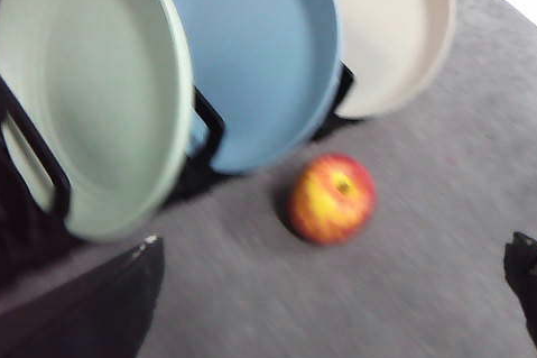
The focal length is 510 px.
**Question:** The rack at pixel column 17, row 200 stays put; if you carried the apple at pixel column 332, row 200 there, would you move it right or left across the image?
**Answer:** left

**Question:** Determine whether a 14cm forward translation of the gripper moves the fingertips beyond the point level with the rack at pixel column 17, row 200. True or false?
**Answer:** false

